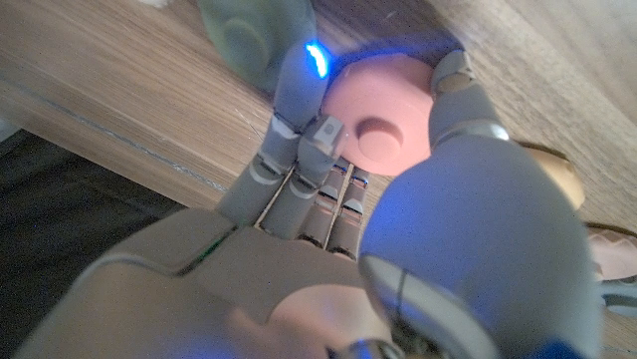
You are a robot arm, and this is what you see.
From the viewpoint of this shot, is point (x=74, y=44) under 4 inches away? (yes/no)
No
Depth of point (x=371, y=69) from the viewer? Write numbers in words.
Four inches
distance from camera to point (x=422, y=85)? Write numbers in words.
Four inches
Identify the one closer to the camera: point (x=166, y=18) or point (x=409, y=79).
Point (x=409, y=79)
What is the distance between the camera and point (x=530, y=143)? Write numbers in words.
Four inches
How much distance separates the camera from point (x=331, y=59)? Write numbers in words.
Four inches
